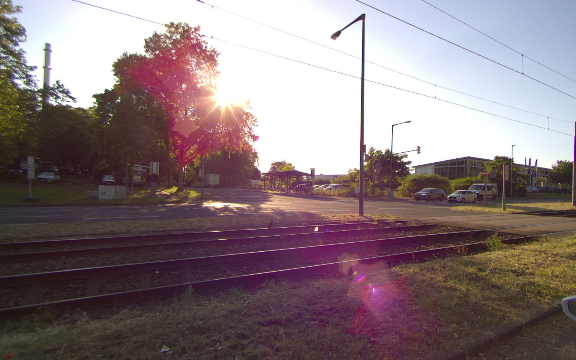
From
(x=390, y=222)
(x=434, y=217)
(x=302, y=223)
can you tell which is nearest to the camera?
(x=302, y=223)

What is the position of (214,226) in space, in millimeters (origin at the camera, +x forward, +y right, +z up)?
(10043, -2586, -1443)

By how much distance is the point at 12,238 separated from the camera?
289 inches

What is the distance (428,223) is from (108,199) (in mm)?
22722

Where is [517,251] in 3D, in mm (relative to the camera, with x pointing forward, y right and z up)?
(6233, 4804, -1414)

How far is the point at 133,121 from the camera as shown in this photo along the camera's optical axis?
89.8 feet

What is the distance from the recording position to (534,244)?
7.05m

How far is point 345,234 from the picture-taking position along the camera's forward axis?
9.62 metres

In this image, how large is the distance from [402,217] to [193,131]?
2615 cm

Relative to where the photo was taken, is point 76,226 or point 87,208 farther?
point 87,208

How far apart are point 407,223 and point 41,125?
27595mm

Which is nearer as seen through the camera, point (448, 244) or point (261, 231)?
point (448, 244)

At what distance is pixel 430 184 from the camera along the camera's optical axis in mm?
48121

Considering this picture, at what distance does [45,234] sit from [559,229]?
636 inches

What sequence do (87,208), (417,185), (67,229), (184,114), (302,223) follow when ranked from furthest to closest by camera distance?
(417,185)
(184,114)
(87,208)
(302,223)
(67,229)

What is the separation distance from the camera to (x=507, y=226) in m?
11.0

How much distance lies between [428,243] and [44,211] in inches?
675

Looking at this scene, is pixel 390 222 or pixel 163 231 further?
pixel 390 222

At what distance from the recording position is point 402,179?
5447 centimetres

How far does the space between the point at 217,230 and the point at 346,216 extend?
645cm

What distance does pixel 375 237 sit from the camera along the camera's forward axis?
29.5 ft

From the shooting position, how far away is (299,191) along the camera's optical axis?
147 feet

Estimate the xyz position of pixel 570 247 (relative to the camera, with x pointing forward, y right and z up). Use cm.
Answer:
(677, 642, -143)
